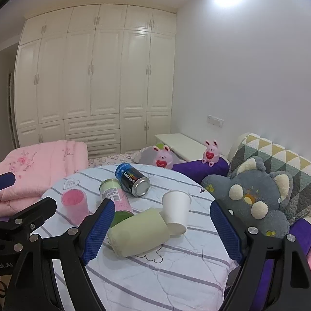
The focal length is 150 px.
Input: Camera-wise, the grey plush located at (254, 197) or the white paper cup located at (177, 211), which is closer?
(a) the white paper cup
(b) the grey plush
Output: a
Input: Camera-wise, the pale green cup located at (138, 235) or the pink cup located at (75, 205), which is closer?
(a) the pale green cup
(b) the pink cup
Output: a
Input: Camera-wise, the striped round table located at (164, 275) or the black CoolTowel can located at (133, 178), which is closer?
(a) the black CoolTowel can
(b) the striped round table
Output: b
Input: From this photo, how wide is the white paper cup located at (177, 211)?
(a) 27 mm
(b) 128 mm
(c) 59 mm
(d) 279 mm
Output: c
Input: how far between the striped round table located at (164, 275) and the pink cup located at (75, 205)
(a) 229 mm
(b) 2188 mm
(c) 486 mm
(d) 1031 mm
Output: a
